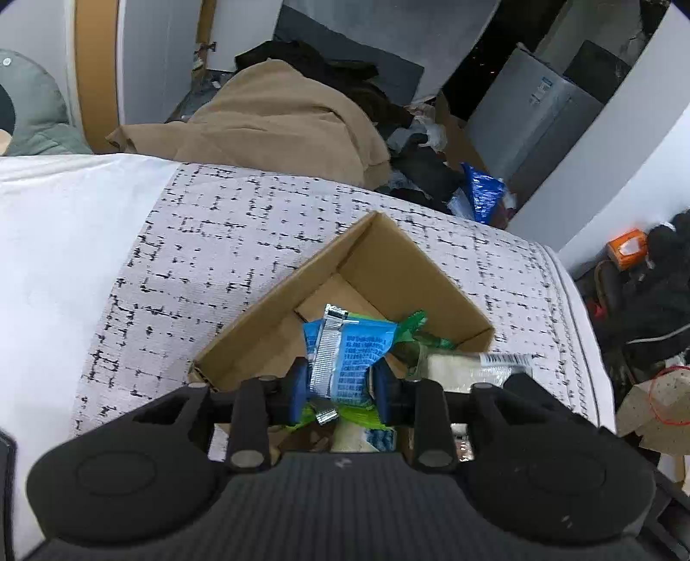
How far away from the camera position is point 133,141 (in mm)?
464

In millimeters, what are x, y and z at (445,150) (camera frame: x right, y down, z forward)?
(553, -726, 1535)

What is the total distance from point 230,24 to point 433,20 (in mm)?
1038

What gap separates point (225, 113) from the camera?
0.569m

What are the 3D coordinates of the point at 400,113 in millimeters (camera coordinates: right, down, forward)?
(267, -784, 1281)

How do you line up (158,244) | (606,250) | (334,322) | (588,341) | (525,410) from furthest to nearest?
(606,250) > (588,341) > (158,244) > (334,322) > (525,410)

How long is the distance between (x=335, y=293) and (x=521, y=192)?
1.233 m

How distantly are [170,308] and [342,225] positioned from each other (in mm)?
222

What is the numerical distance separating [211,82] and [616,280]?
1920 millimetres

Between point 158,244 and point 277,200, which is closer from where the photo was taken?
point 158,244

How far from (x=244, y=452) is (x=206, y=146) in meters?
0.529

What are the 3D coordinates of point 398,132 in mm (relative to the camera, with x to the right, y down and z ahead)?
(239, -649, 1221)

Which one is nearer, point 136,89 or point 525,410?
point 525,410

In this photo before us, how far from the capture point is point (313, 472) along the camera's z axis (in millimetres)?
56

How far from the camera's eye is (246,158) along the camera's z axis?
475 millimetres

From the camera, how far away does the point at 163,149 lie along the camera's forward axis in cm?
46.4

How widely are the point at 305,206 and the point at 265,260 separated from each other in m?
0.101

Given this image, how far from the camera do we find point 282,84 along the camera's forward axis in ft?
2.252

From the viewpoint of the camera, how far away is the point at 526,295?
1.418ft

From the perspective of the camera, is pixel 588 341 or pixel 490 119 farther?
pixel 490 119

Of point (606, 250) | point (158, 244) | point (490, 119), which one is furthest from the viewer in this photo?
point (490, 119)

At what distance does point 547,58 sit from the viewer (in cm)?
119.8

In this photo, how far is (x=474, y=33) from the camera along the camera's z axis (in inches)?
48.21
